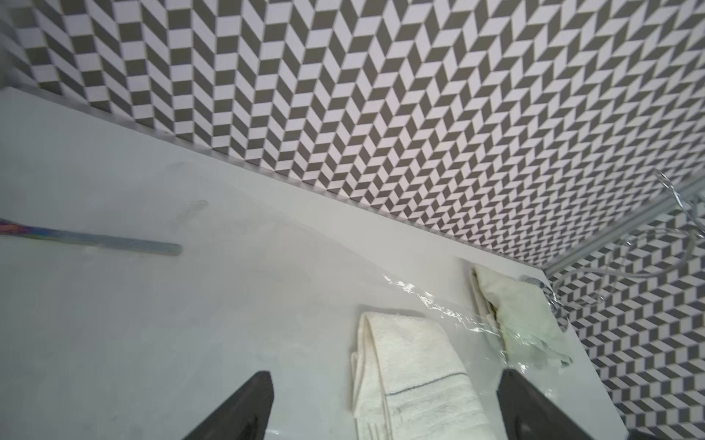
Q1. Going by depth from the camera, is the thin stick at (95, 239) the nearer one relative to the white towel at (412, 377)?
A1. Yes.

